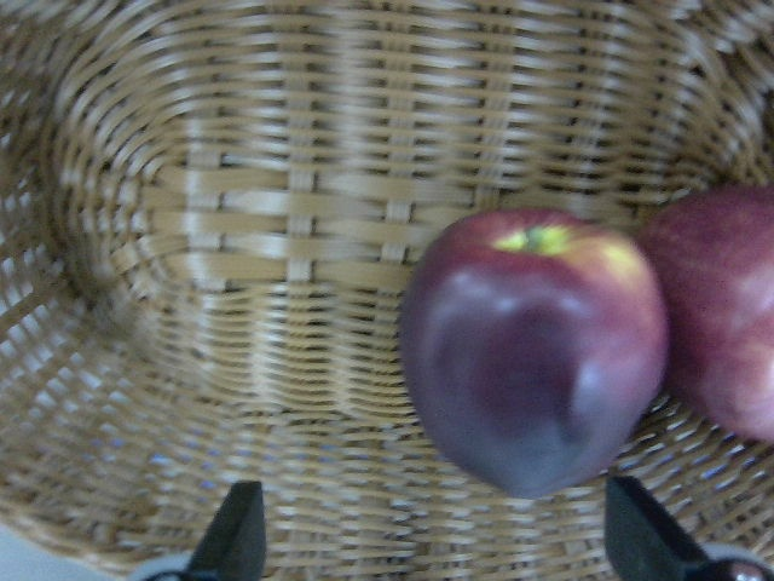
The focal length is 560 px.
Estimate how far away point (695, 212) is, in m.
0.173
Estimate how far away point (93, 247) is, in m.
0.206
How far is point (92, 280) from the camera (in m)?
0.211
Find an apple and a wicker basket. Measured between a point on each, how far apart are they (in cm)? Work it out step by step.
Apple: pixel (533, 326), depth ~ 14.7 cm
Wicker basket: pixel (232, 174), depth ~ 19.6 cm
Gap in the image plane ~ 10.5 cm
Depth gap = 19.6 - 14.7 = 4.9 cm
Straight-line distance = sqrt(gap in the image plane**2 + depth gap**2) = sqrt(10.5**2 + 4.9**2) = 11.6 cm
